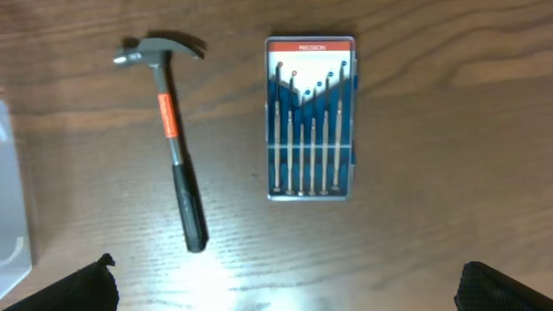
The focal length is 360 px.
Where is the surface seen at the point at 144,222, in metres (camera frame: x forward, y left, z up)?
(0.322, 0.119, -0.060)

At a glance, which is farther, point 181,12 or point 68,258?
point 68,258

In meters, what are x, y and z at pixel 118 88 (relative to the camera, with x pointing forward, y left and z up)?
(0.298, 0.130, 0.055)

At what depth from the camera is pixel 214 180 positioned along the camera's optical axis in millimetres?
312

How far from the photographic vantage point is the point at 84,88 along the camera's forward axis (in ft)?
0.982

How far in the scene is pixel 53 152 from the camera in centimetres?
31.1

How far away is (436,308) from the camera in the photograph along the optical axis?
0.332 m

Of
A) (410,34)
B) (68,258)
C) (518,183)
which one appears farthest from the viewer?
(68,258)

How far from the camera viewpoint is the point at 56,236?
32.7 centimetres

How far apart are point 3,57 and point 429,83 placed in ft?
1.146

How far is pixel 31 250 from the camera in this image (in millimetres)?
331

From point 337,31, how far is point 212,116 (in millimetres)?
122

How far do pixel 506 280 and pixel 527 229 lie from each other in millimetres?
294

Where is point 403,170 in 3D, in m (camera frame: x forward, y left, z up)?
(0.306, -0.109, -0.013)

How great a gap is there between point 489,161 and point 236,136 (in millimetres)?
217

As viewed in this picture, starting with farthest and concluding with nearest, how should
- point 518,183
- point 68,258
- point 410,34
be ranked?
point 68,258
point 518,183
point 410,34

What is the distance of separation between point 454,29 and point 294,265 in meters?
0.241

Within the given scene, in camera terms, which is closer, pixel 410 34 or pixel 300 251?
pixel 410 34

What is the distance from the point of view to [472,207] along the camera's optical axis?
311mm

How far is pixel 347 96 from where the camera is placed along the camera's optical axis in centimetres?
28.8

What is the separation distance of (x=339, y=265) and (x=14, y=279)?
28.1 centimetres

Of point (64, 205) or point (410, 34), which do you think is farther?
point (64, 205)

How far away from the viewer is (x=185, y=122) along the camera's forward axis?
0.302m
